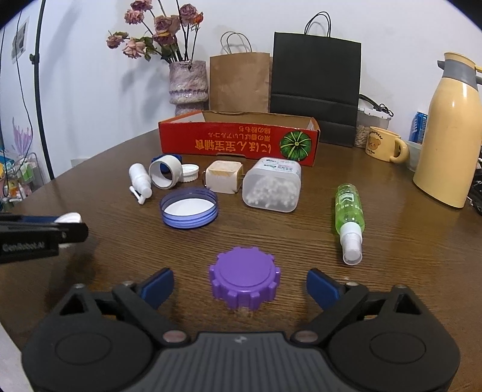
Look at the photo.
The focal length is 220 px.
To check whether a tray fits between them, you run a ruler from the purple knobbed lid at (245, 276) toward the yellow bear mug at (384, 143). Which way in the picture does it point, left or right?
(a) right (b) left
(a)
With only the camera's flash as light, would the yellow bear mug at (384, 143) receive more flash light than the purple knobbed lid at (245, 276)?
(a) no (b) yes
(a)
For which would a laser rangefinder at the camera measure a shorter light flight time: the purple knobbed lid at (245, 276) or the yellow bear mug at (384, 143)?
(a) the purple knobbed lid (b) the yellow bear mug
(a)
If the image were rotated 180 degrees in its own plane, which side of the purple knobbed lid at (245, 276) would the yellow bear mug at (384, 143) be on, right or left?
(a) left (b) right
(a)
